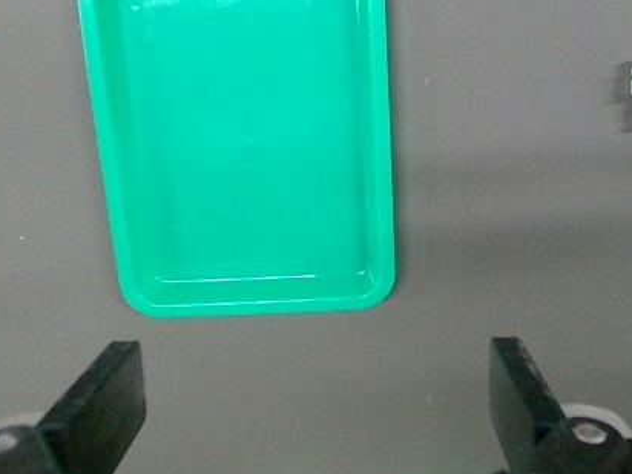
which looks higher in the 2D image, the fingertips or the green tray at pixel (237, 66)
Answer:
the green tray at pixel (237, 66)
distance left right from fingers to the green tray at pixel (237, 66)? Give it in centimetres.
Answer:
left: 10.0 centimetres
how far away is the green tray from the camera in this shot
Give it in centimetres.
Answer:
54.7 centimetres
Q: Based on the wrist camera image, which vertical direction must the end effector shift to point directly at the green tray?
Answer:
up
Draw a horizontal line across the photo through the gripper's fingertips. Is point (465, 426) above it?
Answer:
no
